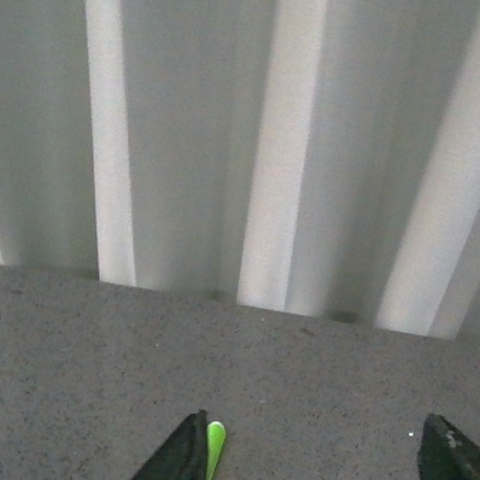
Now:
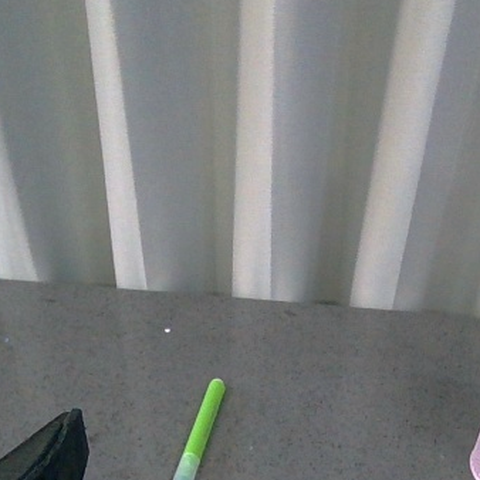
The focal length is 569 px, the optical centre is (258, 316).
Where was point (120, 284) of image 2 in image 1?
[103, 277]
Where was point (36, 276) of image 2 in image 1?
[1, 258]
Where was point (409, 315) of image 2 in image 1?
[447, 345]
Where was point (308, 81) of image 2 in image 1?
[363, 49]
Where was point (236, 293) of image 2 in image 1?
[242, 300]
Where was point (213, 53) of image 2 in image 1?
[243, 0]
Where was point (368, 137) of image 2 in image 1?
[426, 126]
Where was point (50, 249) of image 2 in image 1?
[21, 227]
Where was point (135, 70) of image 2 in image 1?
[140, 13]
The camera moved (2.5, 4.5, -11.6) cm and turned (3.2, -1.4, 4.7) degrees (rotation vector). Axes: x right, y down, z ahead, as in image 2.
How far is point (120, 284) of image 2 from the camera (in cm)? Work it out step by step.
Same point in image 1: (103, 277)
Lens distortion: small
With the camera's turn undone = (103, 277) rotated by (-3.2, 1.4, -4.7) degrees = (117, 321)
Shift in y = 321 - 284 = 37 px
Pixels from centre = 321 - 316 = 5 px
Depth = (focal length × move down - pixels from centre × move ahead) / shift = (569 × 4.5 - 5 × (-11.6)) / 37 = (2560.5 - (-58)) / 37 = 2618.5 / 37 = 70.8 cm
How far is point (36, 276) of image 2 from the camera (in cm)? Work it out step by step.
Same point in image 1: (1, 258)
Lens distortion: small
With the camera's turn undone = (1, 258) rotated by (-3.2, 1.4, -4.7) degrees = (16, 311)
Shift in y = 311 - 276 = 35 px
Pixels from centre = 311 - 316 = -5 px
Depth = (focal length × move down - pixels from centre × move ahead) / shift = (569 × 4.5 - (-5) × (-11.6)) / 35 = (2560.5 - 58) / 35 = 2502.5 / 35 = 71.5 cm
